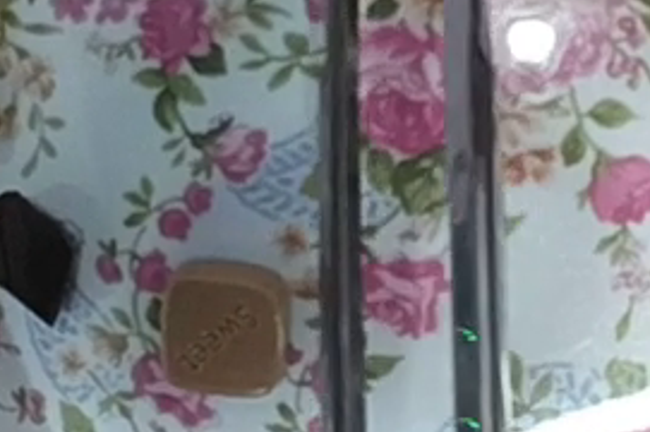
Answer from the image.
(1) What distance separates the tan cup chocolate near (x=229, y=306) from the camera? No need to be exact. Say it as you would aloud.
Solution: fifteen centimetres
